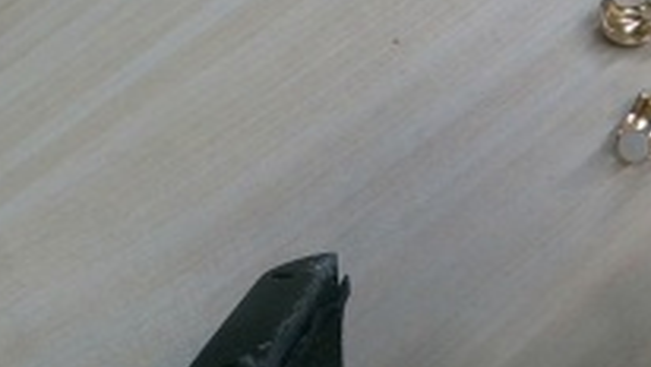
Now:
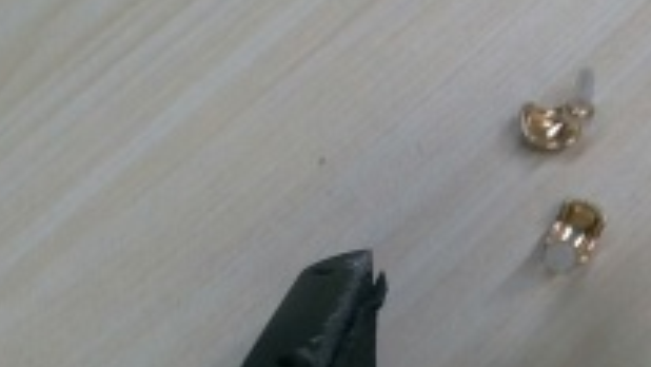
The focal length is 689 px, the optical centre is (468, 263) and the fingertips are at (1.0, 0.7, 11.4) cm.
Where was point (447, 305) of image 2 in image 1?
[515, 187]
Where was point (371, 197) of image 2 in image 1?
[444, 79]
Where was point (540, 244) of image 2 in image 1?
[612, 135]
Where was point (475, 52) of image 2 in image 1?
out of view
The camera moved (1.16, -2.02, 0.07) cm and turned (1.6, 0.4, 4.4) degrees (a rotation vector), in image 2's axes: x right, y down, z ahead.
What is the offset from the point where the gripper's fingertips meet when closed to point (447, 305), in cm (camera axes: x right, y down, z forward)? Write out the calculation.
Same point in image 1: (515, 187)
Lens distortion: small
Without the rotation = (515, 187) rotated by (-1.6, -0.4, -4.4) degrees = (505, 203)
Shift in y = 203 − 305 = -102 px
Pixels from centre = 203 − 263 = -60 px
Depth = (focal length × move down − pixels from centre × move ahead) / shift = (689 × (-2.02) − (-60) × 0.07) / (-102) = (-1391.78 − (-4.2)) / (-102) = -1387.58 / (-102) = 13.6 cm
Right of the camera = (x − centre x) × depth / focal length = (447 − 468) × 13.6 / 689 = -0.4 cm
Down from the camera = (y − centre y) × depth / focal length = (305 − 263) × 13.6 / 689 = 0.8 cm
From the fingertips = (right, down, depth) − fingertips = (-0.4, 0.8, 13.6) − (1.0, 0.7, 11.4) = (-1.4, 0.1, 2.2) cm
Between the fingers? no
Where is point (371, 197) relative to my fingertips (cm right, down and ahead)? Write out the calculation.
Same point in image 1: (444, 79)
Lens distortion: small
Without the rotation = (444, 79) rotated by (-1.6, -0.4, -4.4) degrees = (426, 102)
Shift in y = 102 − 197 = -95 px
Pixels from centre = 102 − 263 = -161 px
Depth = (focal length × move down − pixels from centre × move ahead) / shift = (689 × (-2.02) − (-161) × 0.07) / (-95) = (-1391.78 − (-11.27)) / (-95) = -1380.51 / (-95) = 14.5 cm
Right of the camera = (x − centre x) × depth / focal length = (371 − 468) × 14.5 / 689 = -2.0 cm
Down from the camera = (y − centre y) × depth / focal length = (197 − 263) × 14.5 / 689 = -1.4 cm
From the fingertips = (right, down, depth) − fingertips = (-2.0, -1.4, 14.5) − (1.0, 0.7, 11.4) = (-3.0, -2.1, 3.1) cm
Between the fingers? no
